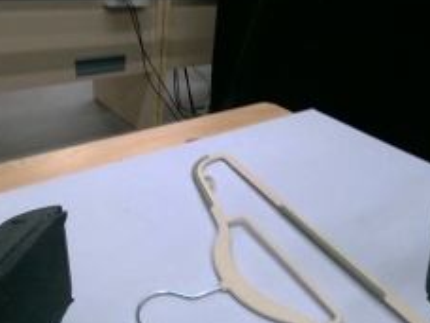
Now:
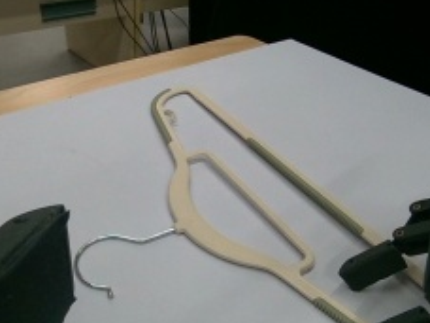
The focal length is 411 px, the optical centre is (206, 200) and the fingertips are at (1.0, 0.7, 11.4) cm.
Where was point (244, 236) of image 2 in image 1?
[281, 296]
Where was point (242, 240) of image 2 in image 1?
[279, 300]
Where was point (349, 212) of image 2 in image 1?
[372, 277]
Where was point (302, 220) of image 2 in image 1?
[331, 283]
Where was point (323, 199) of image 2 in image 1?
[349, 265]
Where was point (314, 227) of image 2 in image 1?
[342, 291]
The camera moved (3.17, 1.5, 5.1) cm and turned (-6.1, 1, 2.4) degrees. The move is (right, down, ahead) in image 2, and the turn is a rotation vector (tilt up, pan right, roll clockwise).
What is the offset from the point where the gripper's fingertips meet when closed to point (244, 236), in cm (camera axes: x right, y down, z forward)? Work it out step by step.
Same point in image 1: (281, 296)
Lens distortion: small
With the camera's turn undone = (281, 296) rotated by (6.1, -1, -2.4) degrees = (275, 248)
Disparity in x = 275 - 244 = 31 px
Pixels from centre = 275 - 206 = 69 px
Depth = (focal length * move right - pixels from centre * move ahead) / disparity = (411 * 3.17 - 69 * 5.1) / 31 = (1302.87 - 351.9) / 31 = 950.97 / 31 = 30.7 cm
Right of the camera = (x - centre x) * depth / focal length = (244 - 206) * 30.7 / 411 = 2.8 cm
Down from the camera = (y - centre y) * depth / focal length = (236 - 200) * 30.7 / 411 = 2.7 cm
From the fingertips = (right, down, depth) - fingertips = (2.8, 2.7, 30.7) - (1.0, 0.7, 11.4) = (1.8, 2.0, 19.3) cm
Would closing now pinch that exact spot? no
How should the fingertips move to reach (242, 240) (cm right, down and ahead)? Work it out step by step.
Same point in image 1: (279, 300)
Lens distortion: small
With the camera's turn undone = (279, 300) rotated by (6.1, -1, -2.4) degrees = (273, 252)
Disparity in x = 273 - 242 = 31 px
Pixels from centre = 273 - 206 = 67 px
Depth = (focal length * move right - pixels from centre * move ahead) / disparity = (411 * 3.17 - 67 * 5.1) / 31 = (1302.87 - 341.7) / 31 = 961.17 / 31 = 31.0 cm
Right of the camera = (x - centre x) * depth / focal length = (242 - 206) * 31.0 / 411 = 2.7 cm
Down from the camera = (y - centre y) * depth / focal length = (240 - 200) * 31.0 / 411 = 3.0 cm
From the fingertips = (right, down, depth) - fingertips = (2.7, 3.0, 31.0) - (1.0, 0.7, 11.4) = (1.7, 2.3, 19.6) cm
Would closing now pinch that exact spot? no
